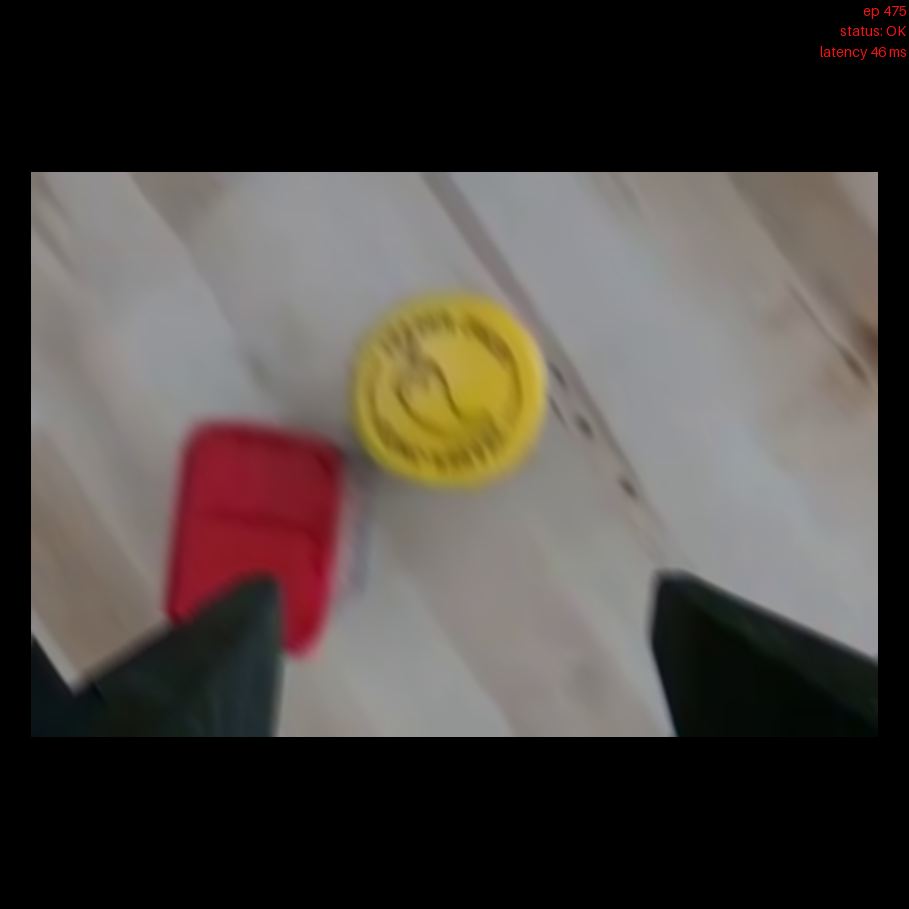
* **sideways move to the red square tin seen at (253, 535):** left 51 mm
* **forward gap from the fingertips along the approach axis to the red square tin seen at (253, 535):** 124 mm
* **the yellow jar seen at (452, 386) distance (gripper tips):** 104 mm
